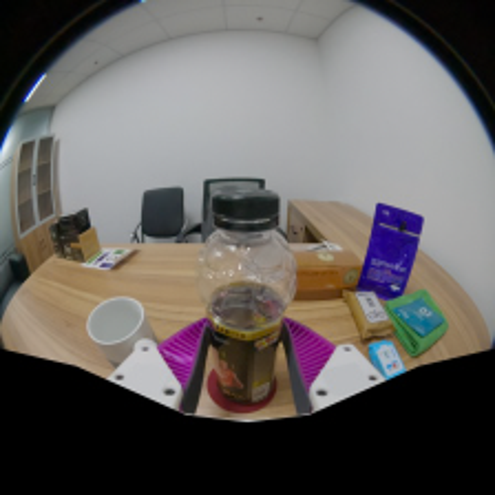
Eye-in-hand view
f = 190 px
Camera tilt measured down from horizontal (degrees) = 25 degrees
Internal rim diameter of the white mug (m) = 0.084 meters
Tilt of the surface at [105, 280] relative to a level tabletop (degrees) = 0 degrees
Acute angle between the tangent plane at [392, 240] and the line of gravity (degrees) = 10 degrees
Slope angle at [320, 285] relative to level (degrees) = 86 degrees
